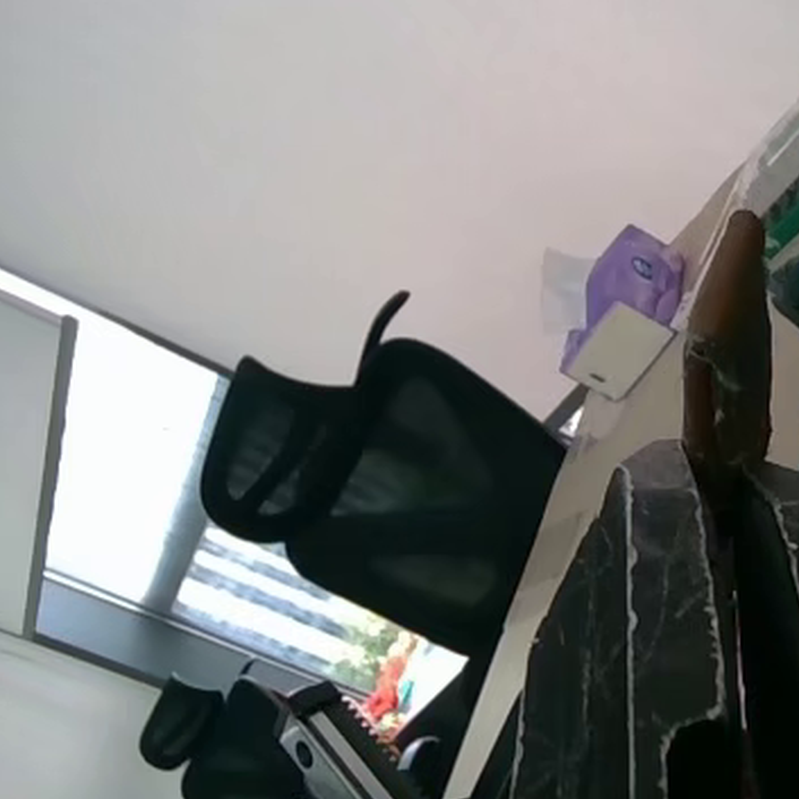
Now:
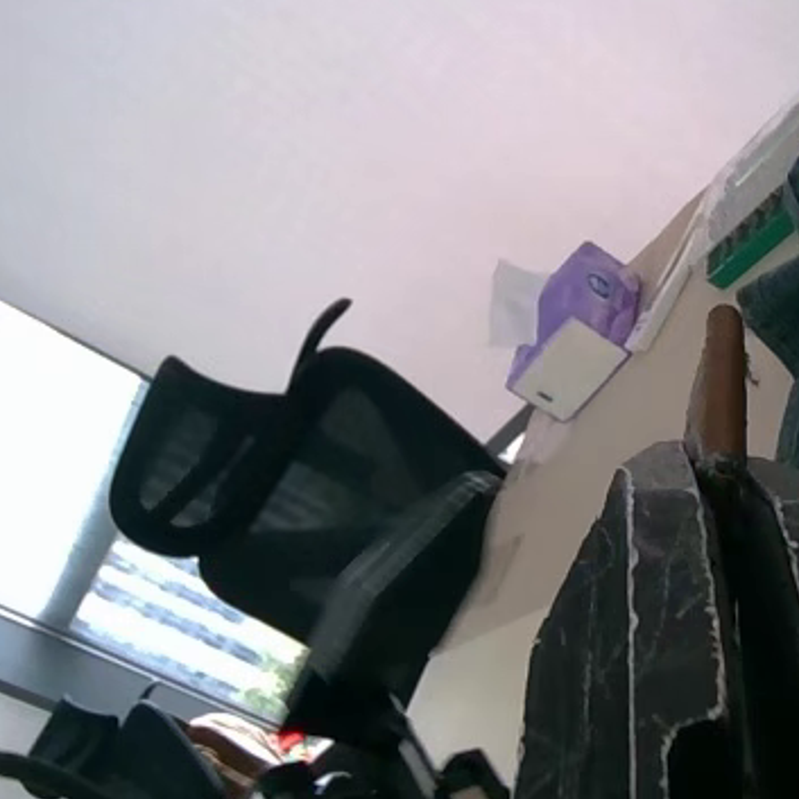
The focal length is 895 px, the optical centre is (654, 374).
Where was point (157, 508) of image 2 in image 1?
[244, 496]
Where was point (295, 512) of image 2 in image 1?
[371, 493]
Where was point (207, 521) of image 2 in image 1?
[290, 507]
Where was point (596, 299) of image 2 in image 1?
[641, 282]
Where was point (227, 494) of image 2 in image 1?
[307, 482]
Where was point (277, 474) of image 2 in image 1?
[351, 461]
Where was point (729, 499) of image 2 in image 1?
on the gripper
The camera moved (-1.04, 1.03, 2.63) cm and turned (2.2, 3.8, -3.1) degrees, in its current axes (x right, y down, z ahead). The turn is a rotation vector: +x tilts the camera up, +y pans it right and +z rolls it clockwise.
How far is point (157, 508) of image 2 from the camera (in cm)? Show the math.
In image 1: (244, 496)
Lens distortion: small
Corrected for the turn = (244, 496) rotated by (-2.2, -3.8, 3.1) degrees = (160, 511)
Shift in x = 160 - 157 = 3 px, too small to triangulate
Depth ≈ 105.2 cm
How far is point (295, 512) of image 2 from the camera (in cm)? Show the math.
In image 1: (371, 493)
Lens distortion: small
Corrected for the turn = (371, 493) rotated by (-2.2, -3.8, 3.1) degrees = (295, 514)
Shift in y = 514 - 512 = 2 px, too small to triangulate
Depth ≈ 109.4 cm
